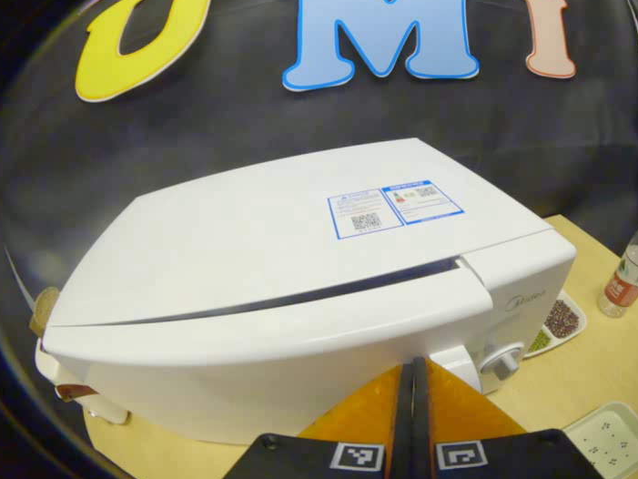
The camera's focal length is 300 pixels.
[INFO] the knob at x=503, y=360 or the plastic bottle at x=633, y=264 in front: knob
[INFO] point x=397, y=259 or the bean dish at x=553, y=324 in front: point x=397, y=259
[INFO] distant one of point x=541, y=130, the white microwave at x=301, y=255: point x=541, y=130
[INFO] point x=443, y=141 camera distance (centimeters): 48.9
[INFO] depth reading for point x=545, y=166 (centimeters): 50.6
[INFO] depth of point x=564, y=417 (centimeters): 20.1
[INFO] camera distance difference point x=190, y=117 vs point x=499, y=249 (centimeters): 28.8
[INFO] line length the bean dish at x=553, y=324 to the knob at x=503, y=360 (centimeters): 25.0
